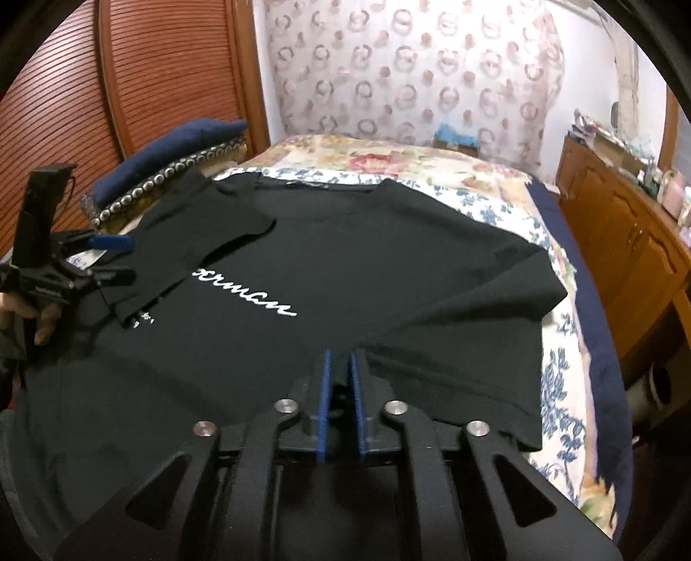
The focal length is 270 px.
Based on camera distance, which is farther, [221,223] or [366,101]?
[366,101]

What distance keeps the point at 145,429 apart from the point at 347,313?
0.508ft

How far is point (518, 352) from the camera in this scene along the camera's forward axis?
0.446ft

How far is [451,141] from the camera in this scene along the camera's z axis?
1.51 m

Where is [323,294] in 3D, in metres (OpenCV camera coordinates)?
(-0.010, 0.006, 0.186)

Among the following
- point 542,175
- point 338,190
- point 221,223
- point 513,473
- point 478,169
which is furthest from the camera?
point 542,175

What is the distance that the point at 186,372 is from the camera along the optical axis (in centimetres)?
14.5

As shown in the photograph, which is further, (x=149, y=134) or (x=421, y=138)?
(x=421, y=138)

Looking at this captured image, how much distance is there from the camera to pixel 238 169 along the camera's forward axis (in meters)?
0.41

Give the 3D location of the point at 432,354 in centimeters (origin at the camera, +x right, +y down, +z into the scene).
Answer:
(5.5, 4.0, 14.7)

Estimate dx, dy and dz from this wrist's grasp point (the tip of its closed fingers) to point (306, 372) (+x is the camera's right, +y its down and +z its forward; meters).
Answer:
(-0.019, 0.012, 0.016)

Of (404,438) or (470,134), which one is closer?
(404,438)

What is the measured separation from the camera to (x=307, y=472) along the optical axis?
0.10m

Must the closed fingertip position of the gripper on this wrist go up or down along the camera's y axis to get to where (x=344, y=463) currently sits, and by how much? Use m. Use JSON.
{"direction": "down", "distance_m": 0.049}

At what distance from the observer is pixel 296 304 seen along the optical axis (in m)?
0.18

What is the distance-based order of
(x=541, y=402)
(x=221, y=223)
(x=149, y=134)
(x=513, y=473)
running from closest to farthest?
1. (x=513, y=473)
2. (x=541, y=402)
3. (x=221, y=223)
4. (x=149, y=134)

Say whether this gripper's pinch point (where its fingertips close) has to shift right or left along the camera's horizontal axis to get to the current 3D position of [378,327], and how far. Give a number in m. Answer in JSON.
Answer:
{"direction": "right", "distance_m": 0.024}

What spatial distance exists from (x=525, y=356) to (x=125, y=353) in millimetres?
283

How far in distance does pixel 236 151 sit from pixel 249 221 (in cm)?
25.2

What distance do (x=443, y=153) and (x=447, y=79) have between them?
81.4 centimetres

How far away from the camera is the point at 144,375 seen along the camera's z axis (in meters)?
0.14

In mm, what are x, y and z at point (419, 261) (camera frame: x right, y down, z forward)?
(63, -19, 200)

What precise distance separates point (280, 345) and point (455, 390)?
0.352ft

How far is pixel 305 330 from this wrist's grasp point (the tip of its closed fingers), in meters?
0.04

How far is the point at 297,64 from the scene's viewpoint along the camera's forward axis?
1.54m

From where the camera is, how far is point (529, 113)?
3.896 ft

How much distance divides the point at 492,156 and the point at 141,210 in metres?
2.06
